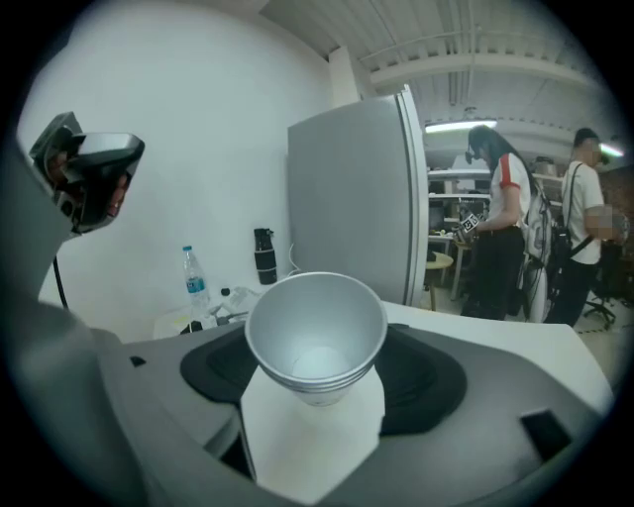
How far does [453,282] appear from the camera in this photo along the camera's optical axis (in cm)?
194.1

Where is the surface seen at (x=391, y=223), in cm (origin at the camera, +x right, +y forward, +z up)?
(25.7, 48.0, 9.3)

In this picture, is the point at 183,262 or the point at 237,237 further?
the point at 237,237

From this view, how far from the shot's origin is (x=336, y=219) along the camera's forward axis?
578mm

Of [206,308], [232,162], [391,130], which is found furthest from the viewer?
[232,162]

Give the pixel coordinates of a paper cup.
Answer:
[314,331]

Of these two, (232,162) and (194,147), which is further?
(232,162)

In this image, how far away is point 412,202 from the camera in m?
0.428

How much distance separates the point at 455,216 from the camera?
6.637 ft

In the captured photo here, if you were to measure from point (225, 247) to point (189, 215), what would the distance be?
188mm

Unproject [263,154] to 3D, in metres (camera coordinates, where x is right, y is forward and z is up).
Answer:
(-0.266, 0.644, 0.471)

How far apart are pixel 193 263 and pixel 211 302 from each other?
166 millimetres

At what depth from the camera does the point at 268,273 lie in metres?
0.658

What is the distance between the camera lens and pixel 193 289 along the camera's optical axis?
0.440 meters

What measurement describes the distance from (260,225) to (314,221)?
26.3cm

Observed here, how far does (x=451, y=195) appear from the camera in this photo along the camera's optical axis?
6.399 ft

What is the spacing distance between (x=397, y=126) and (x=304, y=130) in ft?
1.258

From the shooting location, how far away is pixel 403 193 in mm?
440
